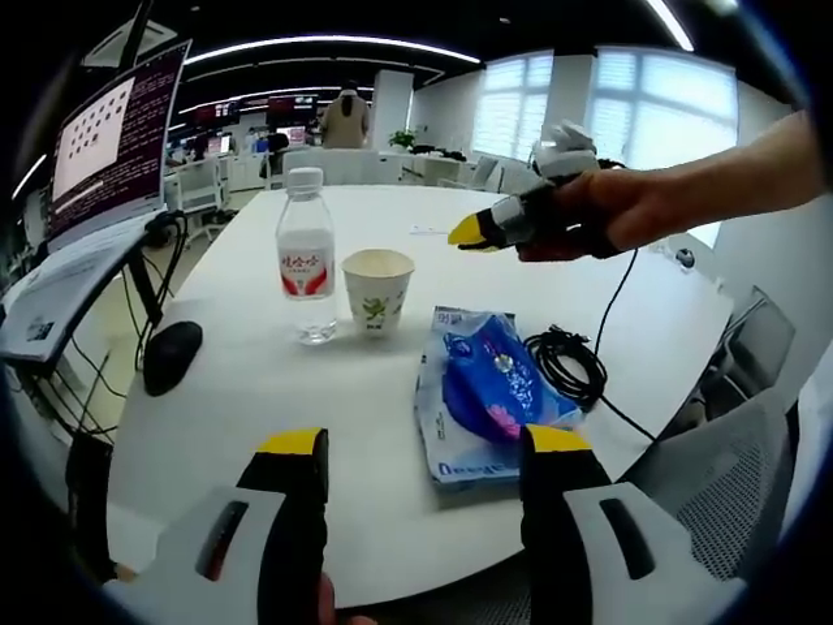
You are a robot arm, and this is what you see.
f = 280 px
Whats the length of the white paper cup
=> Looks like 91 mm.
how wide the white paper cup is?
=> Somewhere near 61 mm.
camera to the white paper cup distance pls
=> 254 mm.
